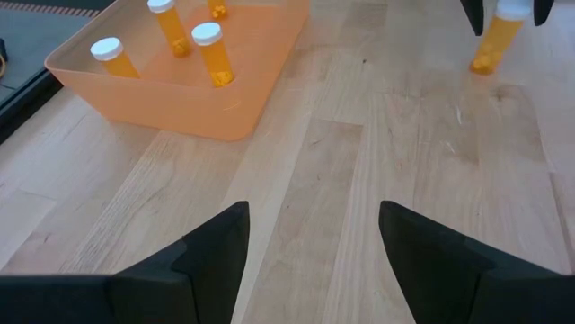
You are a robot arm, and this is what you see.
If the camera's axes are x forward, y left, z up, what are the coordinates of the narrower bottle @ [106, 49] relative to the camera, in centimetres?
[25.6, 16.3, 10.2]

